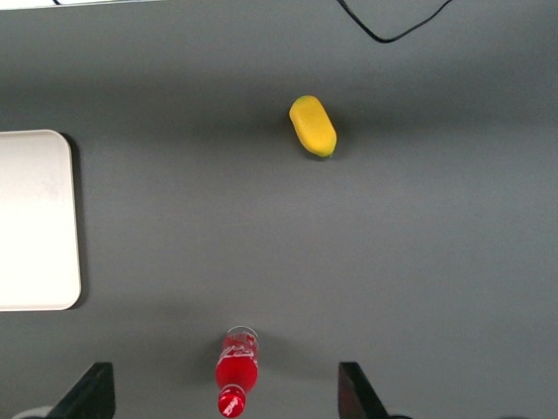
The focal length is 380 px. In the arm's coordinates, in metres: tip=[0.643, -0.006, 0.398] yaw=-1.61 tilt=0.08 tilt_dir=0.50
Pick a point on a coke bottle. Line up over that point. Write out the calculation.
Coke bottle: at (237, 366)
Going straight down, the gripper lands at: (252, 256)
Offset right in the picture ≈ -0.015 m
Offset up in the picture ≈ -0.118 m
Picture right, in the arm's axes = (cos(yaw), sin(yaw)) = (cos(-1.61), sin(-1.61)) = (-0.039, -0.999)
Picture up, in the arm's axes = (-sin(yaw), cos(yaw)) = (0.999, -0.039)
Move = offset right × picture right + offset up × picture up = -0.015 × (-0.039, -0.999) + (-0.118) × (0.999, -0.039) = (-0.117, 0.020) m
New position = tip + move = (0.643, -0.006) + (-0.117, 0.020) = (0.526, 0.014) m
Distance to move = √((-0.117)² + 0.020²) = 0.119 m
Lined up already (within 0.02 m)? 0.119 ≥ 0.02, so no
